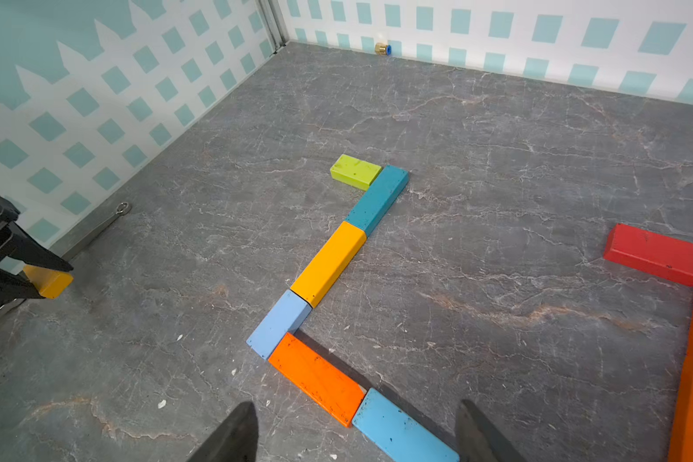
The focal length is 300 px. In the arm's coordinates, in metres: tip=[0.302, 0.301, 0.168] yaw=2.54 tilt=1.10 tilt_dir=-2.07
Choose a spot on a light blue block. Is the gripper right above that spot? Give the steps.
Light blue block: pixel (407, 446)
Spot straight below the gripper: (398, 458)
Gap right in the image ≈ 0.008 m
Gap up in the image ≈ 0.006 m
Image right, in the arm's axes = (cos(yaw), sin(yaw)) = (cos(2.54), sin(2.54)) = (-0.824, 0.566)
Image up, in the arm's axes = (-sin(yaw), cos(yaw)) = (-0.566, -0.824)
Move = gap right × image right + gap up × image up = 0.008 × (-0.824, 0.566) + 0.006 × (-0.566, -0.824) = (-0.010, 0.000) m
Target = tip + move = (0.302, 0.301) + (-0.010, 0.000) = (0.292, 0.301) m
Distance to move = √((-0.010)² + 0.000²) = 0.010 m
Lined up (within 0.02 m)? 0.010 < 0.02, so yes
